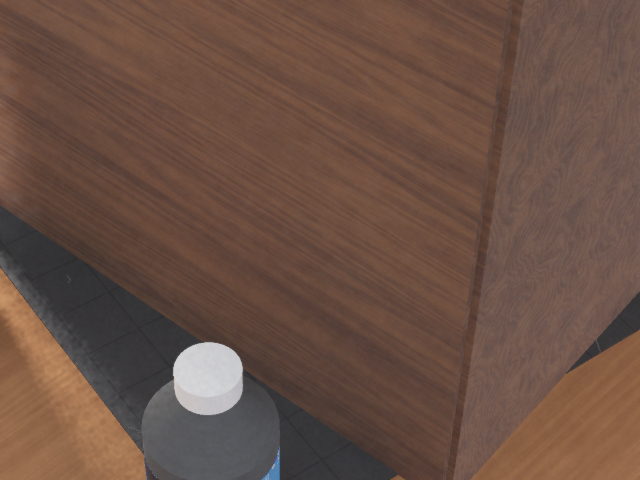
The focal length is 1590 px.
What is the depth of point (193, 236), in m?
0.814
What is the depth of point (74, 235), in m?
0.900
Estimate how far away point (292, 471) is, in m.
0.818
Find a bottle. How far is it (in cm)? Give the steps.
Position in the image: (210, 422)
Opposite edges: (144, 411), (277, 411)
Size in pixels = 277 - 144 = 133 px
Physical size ~ 6.0 cm
Distance from the camera = focal length * physical size / size in pixels = 1590 * 6.0 / 133 = 71.7 cm
